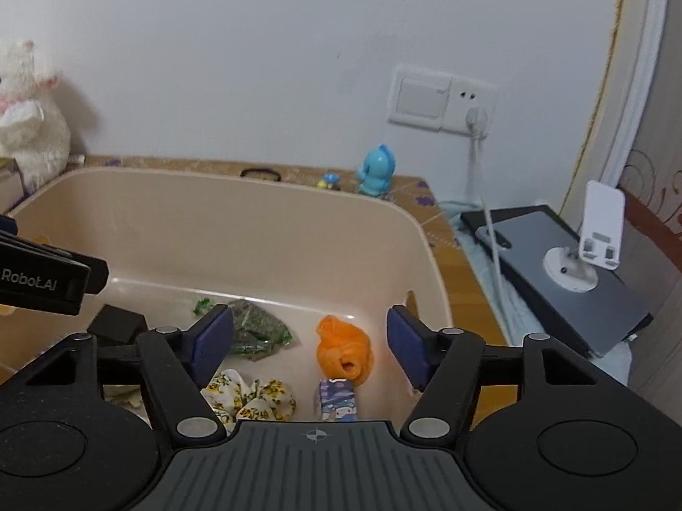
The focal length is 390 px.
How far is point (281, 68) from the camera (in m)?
0.541
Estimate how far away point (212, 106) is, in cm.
56.7
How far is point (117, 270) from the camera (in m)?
0.342
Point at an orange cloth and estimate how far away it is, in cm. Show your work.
Location: (343, 352)
Opposite edges: (319, 344), (373, 357)
Size in the image = √((373 - 319)² + (357 - 344)²) = 56 px
True size ≈ 4.4 cm
Depth = focal length × true size / size in the image = 390 × 4.4 / 56 = 30.6 cm
